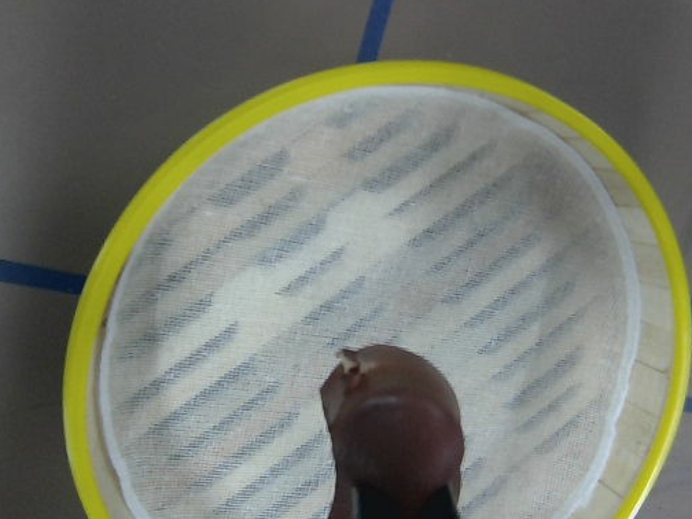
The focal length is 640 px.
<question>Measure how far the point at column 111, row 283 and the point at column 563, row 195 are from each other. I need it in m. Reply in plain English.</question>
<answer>The point at column 563, row 195 lies at a distance from the point at column 111, row 283 of about 0.170 m.</answer>
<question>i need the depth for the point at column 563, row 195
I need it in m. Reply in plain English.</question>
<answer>Along the camera's viewing axis, the point at column 563, row 195 is 0.250 m out.</answer>
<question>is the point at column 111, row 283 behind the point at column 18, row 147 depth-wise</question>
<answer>No</answer>
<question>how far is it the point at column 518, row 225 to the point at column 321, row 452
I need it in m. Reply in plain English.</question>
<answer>The point at column 321, row 452 lies at a distance from the point at column 518, row 225 of about 0.118 m.</answer>
